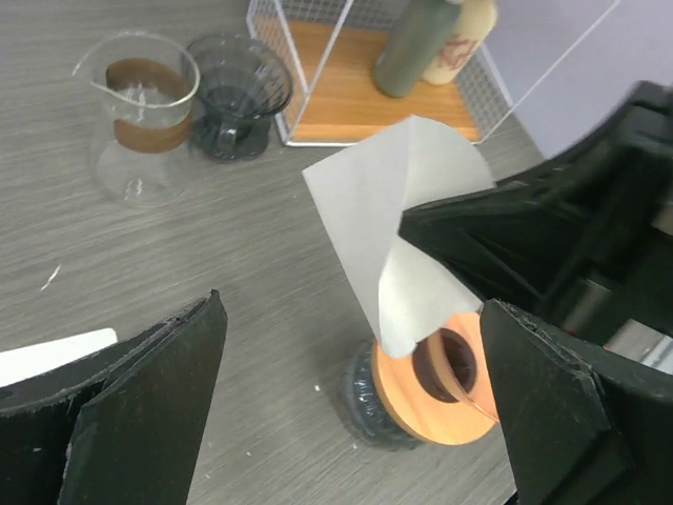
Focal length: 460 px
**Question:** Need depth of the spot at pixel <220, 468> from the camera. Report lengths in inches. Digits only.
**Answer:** 14.4

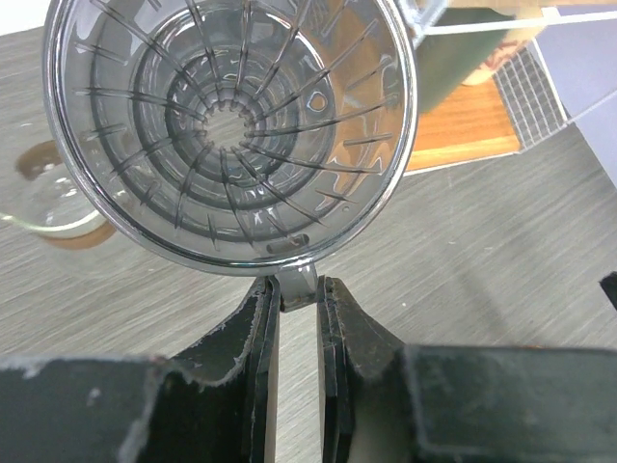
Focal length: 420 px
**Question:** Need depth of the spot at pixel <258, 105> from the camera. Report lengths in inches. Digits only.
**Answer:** 6.7

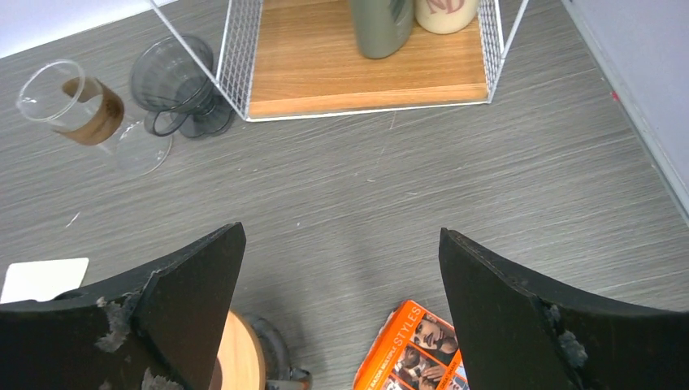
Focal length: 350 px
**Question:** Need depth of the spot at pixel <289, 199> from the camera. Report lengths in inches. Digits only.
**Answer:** 16.2

